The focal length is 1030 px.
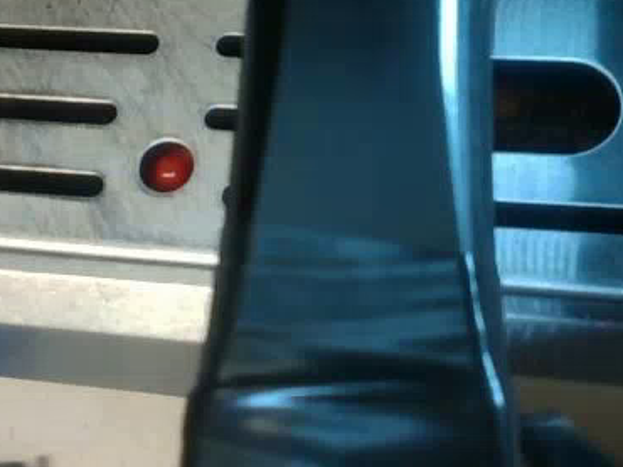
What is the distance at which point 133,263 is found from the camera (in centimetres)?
19.5

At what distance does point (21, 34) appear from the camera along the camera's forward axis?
0.21 metres

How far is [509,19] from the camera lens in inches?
7.93

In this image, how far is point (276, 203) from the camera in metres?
0.08

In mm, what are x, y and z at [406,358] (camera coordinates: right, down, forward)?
(7, 10, 78)

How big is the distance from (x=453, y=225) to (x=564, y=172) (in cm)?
11.4

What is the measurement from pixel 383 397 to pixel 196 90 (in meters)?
0.14

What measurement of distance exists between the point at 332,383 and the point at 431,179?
1.8 centimetres

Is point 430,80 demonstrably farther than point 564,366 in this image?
No

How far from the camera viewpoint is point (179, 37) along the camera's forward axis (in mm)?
209

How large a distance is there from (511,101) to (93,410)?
120mm

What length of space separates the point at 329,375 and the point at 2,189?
14.2 cm

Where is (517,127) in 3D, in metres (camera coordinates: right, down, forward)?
(0.039, -0.020, 0.199)

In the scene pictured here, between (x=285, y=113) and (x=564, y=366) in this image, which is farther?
(x=564, y=366)

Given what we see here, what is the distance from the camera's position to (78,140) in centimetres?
20.4

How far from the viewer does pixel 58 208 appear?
0.20 m

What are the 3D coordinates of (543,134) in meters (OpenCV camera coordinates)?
(0.043, -0.018, 0.197)

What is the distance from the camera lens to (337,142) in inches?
3.34

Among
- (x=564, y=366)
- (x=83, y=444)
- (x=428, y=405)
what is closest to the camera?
(x=428, y=405)

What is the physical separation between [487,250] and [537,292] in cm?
10.3

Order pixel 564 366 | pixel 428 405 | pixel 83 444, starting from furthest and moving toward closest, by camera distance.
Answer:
pixel 83 444 → pixel 564 366 → pixel 428 405

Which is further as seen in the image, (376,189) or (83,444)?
(83,444)

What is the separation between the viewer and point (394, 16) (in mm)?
88
